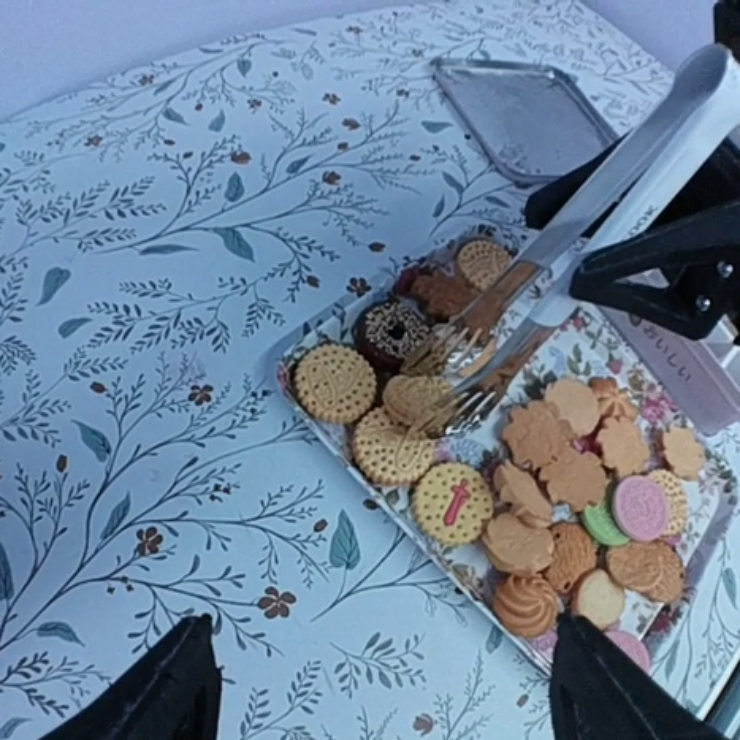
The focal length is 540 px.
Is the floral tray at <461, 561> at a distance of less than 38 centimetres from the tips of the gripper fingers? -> yes
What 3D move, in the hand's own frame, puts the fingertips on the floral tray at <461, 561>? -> right 4.4 centimetres, down 13.5 centimetres, forward 15.6 centimetres
